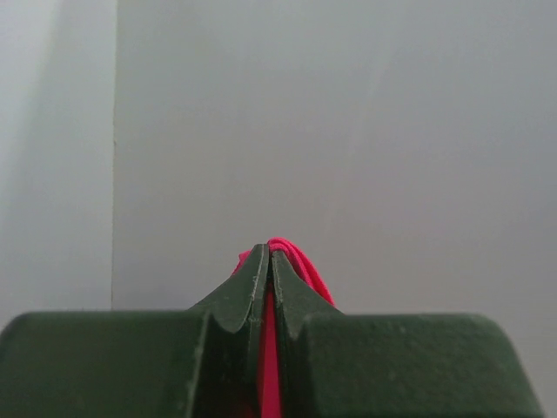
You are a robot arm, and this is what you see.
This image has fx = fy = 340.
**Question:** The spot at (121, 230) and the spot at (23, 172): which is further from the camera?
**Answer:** the spot at (121, 230)

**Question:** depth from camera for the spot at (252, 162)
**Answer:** 549 millimetres

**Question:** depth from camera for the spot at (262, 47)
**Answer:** 487 millimetres

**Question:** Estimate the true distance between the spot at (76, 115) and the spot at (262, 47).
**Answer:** 287 millimetres

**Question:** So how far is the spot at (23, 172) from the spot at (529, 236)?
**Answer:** 702 millimetres

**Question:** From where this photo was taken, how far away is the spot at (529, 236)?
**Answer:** 493 millimetres

